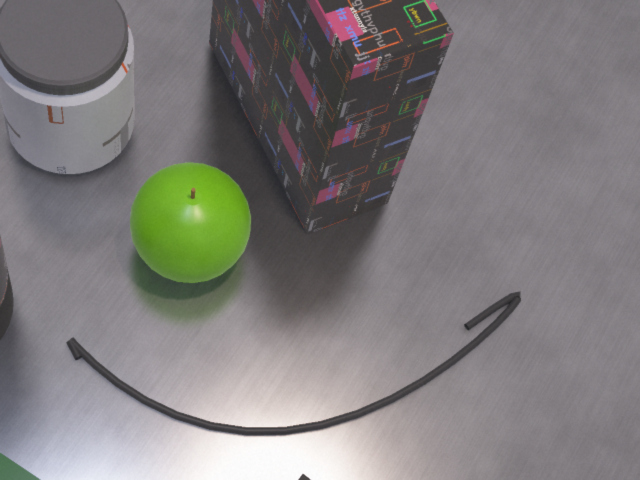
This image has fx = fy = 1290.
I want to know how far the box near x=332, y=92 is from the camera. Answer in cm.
70.6 centimeters
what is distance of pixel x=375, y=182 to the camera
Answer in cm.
81.9 centimeters
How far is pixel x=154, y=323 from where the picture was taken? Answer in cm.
80.7 centimeters
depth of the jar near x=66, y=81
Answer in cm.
74.5 centimeters
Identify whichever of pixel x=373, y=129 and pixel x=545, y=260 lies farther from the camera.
Pixel x=545, y=260
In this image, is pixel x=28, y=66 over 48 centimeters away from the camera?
Yep
